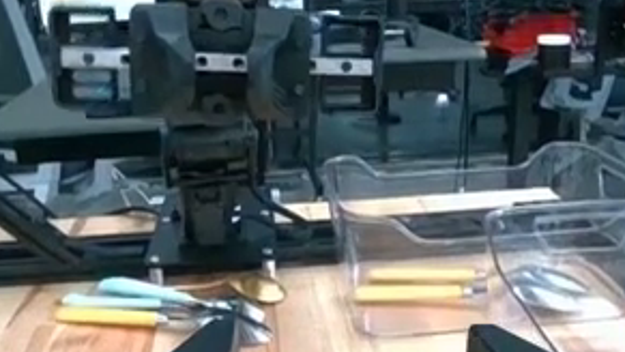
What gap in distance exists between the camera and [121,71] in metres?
0.40

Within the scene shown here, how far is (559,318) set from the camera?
557 mm

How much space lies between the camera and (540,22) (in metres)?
2.58

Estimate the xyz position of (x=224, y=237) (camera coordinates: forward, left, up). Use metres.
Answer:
(0.675, 0.086, -0.060)

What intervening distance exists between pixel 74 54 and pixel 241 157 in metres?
0.27

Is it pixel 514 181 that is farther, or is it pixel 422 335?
pixel 514 181

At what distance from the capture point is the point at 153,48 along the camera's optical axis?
37.2cm

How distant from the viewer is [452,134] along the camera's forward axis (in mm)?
3702

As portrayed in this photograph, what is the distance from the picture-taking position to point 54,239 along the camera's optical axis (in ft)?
2.17

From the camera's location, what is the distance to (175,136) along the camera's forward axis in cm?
62.3

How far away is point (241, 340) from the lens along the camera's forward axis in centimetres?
54.4

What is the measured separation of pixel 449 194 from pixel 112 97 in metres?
0.52

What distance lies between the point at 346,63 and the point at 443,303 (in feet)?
0.85

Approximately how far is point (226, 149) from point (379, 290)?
0.19 m

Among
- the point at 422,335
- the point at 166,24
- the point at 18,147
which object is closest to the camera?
the point at 166,24

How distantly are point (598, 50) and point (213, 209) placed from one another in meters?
1.88

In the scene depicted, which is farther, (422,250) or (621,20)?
(621,20)

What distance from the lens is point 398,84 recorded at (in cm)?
107.8

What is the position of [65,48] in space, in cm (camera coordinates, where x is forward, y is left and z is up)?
(39.0, 13.7, 7.1)

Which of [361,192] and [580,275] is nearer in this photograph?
[580,275]

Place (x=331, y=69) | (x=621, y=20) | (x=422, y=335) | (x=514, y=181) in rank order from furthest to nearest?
1. (x=621, y=20)
2. (x=514, y=181)
3. (x=422, y=335)
4. (x=331, y=69)

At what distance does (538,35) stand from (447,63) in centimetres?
164.8

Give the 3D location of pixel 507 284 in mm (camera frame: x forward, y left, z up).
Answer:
(591, -167, -93)
